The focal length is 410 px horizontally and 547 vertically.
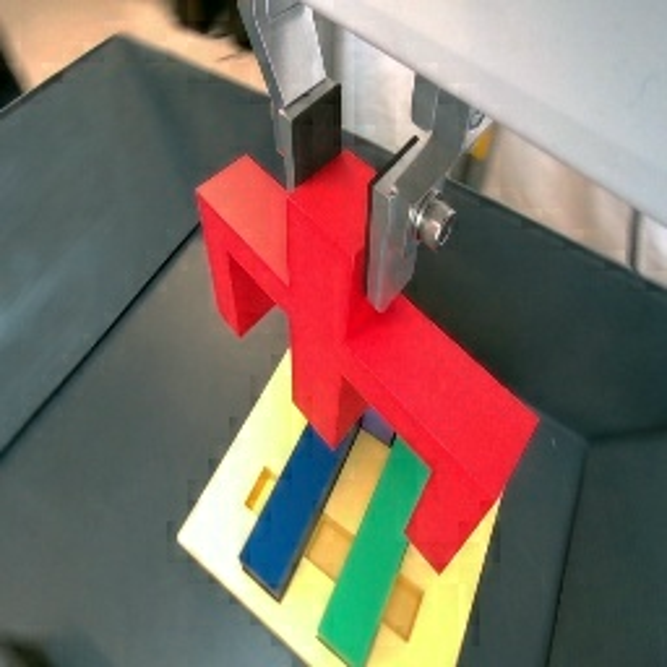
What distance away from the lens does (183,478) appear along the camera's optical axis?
1.385 ft

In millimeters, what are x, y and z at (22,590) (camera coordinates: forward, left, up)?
(375, 283, -180)

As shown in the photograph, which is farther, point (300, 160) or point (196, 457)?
point (196, 457)

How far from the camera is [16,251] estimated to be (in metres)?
0.452

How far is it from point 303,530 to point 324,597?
0.147 ft

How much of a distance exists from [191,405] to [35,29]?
235.8 cm

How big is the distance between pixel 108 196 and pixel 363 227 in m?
0.487

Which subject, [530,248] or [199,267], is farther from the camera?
[199,267]

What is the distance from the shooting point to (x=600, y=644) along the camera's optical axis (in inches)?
12.84

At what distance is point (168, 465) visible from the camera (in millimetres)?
428

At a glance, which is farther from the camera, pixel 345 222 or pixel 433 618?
pixel 433 618

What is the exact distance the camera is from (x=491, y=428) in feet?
0.452

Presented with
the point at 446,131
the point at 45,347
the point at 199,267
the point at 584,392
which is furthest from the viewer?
the point at 199,267

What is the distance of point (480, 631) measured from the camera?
360 millimetres

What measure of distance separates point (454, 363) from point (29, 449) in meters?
0.473

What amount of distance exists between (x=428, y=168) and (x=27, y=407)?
0.498m

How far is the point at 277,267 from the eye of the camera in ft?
0.554

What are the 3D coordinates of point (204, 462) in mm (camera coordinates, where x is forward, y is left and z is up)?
(430, 129, -103)

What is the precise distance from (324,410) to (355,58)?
0.435 meters

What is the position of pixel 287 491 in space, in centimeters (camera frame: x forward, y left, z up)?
(33.5, 3.1, -9.8)

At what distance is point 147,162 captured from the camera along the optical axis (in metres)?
0.544

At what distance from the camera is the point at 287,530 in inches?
12.65

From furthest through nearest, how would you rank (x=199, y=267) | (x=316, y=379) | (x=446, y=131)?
(x=199, y=267) → (x=316, y=379) → (x=446, y=131)
